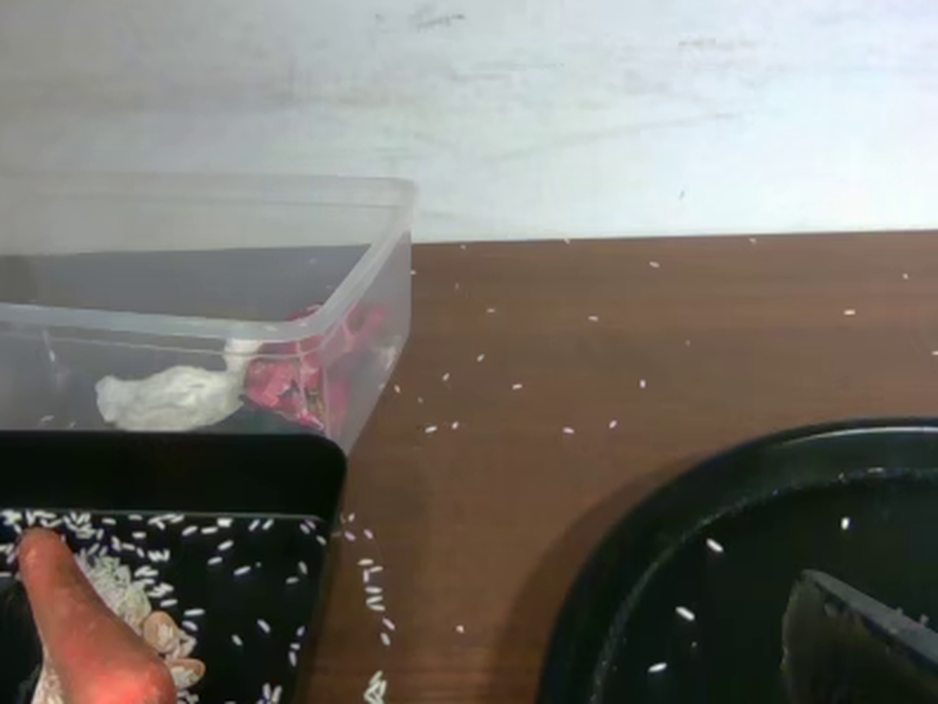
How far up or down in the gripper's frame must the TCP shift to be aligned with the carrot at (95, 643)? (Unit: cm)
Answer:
down 12.3 cm
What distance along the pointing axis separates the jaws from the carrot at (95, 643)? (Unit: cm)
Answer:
around 10.9 cm
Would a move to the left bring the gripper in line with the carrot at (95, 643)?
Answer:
yes
